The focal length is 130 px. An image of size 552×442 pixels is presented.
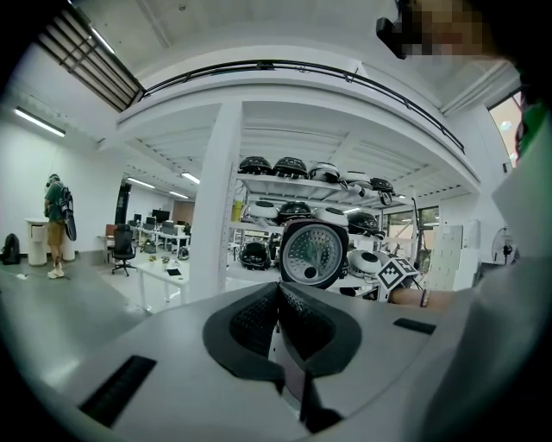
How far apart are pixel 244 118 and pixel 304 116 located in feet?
2.19

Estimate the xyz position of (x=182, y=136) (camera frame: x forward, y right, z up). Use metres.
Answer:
(1.877, -1.744, 1.577)

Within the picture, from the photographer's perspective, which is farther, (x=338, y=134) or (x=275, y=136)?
(x=275, y=136)

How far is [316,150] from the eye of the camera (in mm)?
2197

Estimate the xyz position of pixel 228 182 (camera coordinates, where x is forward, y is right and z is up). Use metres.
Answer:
(1.084, -0.411, 0.338)

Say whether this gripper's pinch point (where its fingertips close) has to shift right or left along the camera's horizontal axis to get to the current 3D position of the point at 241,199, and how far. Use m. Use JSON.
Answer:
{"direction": "left", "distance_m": 0.314}

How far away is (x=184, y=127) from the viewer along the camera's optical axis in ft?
5.21

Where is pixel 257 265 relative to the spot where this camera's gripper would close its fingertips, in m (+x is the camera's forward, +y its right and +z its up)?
(1.058, -0.178, -0.360)

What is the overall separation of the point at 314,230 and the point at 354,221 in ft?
3.20

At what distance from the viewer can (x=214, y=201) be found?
960mm

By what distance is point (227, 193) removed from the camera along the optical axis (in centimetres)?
107.8

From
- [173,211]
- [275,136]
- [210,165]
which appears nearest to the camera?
[210,165]

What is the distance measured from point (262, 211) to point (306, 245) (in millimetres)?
698

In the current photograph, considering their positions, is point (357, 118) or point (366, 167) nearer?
point (357, 118)

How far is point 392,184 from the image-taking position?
2.75m

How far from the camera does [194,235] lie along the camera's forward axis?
0.94 meters

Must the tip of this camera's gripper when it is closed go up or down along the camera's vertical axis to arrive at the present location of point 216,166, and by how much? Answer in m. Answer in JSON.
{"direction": "up", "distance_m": 0.506}

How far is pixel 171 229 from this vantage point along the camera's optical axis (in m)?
4.19

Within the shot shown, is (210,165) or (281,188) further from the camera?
(281,188)

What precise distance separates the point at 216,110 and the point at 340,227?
1.72 metres

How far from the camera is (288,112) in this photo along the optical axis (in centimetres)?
117.0

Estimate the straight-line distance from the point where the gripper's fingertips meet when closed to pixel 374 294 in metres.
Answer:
0.35

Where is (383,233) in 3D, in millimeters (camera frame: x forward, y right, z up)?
(988, 979, -114)

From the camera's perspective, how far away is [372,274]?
3.455 feet

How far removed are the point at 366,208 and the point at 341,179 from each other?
34.73 inches

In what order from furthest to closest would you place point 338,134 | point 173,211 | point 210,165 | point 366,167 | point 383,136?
point 173,211, point 366,167, point 338,134, point 383,136, point 210,165

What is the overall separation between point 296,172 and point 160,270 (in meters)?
1.92
